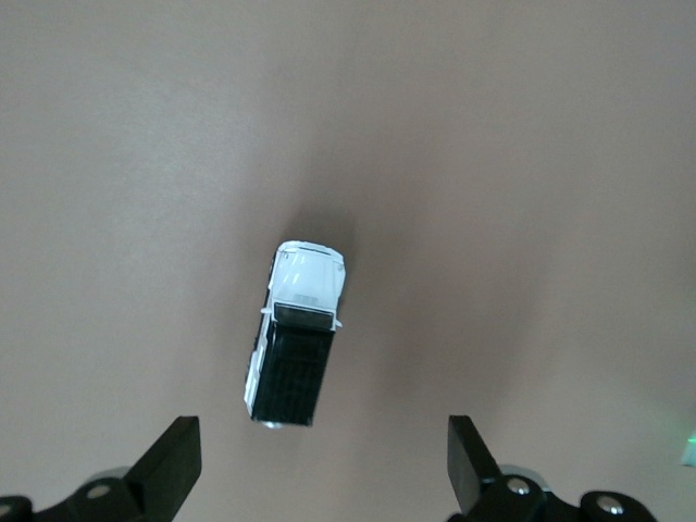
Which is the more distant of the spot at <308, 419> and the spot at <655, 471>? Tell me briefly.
The spot at <655, 471>, by depth.
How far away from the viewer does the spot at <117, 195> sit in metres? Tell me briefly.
Around 0.276 meters.
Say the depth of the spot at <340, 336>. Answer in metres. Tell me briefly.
The spot at <340, 336> sits about 0.331 meters away.
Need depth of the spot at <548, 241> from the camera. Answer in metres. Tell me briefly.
It's 0.358 meters away.
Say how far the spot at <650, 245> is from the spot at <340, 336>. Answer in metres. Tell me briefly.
It comes to 0.298 meters.
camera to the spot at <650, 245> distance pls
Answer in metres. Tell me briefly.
About 0.385 meters.
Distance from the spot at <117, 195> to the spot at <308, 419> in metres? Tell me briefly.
I get 0.196 meters.
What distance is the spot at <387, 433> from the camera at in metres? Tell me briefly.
About 0.357 meters.
